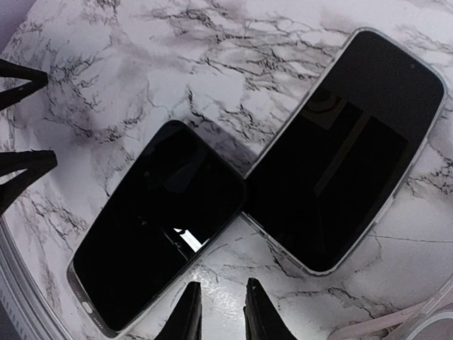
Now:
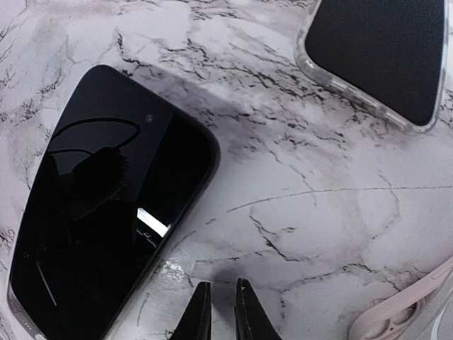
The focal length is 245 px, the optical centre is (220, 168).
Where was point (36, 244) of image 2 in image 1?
[108, 234]
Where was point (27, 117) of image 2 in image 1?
[111, 139]
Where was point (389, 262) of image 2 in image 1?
[367, 293]
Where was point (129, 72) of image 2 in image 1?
[195, 123]
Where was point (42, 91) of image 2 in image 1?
[125, 122]
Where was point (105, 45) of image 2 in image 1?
[179, 98]
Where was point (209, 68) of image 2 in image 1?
[253, 130]
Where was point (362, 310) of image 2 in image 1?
[339, 327]
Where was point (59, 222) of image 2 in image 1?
[132, 222]
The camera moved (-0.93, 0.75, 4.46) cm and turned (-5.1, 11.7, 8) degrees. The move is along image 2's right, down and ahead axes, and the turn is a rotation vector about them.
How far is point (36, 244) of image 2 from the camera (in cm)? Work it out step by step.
In image 1: (108, 234)
Lens distortion: too large to triangulate
Estimated depth ≈ 9.1 cm
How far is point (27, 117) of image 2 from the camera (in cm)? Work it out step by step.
In image 1: (111, 139)
Lens distortion: too large to triangulate
Estimated depth ≈ 11.3 cm
